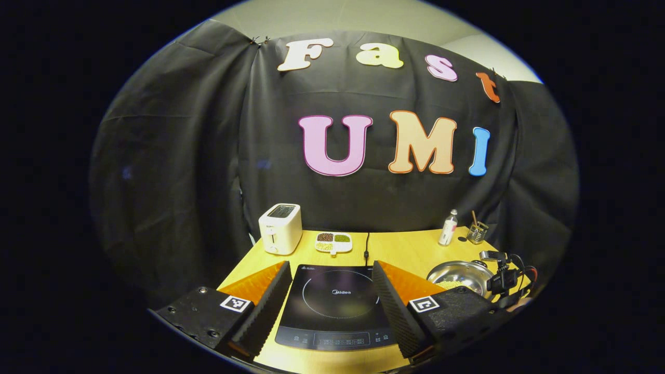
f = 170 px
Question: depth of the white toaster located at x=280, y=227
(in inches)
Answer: 21.5 inches

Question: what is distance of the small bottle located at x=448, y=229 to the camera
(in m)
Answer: 0.563 meters

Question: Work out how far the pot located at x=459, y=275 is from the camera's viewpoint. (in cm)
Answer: 33.2 centimeters

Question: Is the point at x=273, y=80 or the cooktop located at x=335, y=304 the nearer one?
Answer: the cooktop located at x=335, y=304

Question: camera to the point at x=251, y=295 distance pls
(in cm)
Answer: 7.4 centimeters

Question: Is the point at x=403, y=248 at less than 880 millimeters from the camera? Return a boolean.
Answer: true

